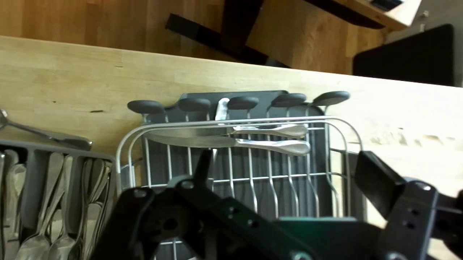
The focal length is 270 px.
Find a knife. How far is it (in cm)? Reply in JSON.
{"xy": [293, 147], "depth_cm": 40.8}
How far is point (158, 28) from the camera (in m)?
1.306
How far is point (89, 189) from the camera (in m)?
0.423
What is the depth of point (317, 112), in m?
0.421
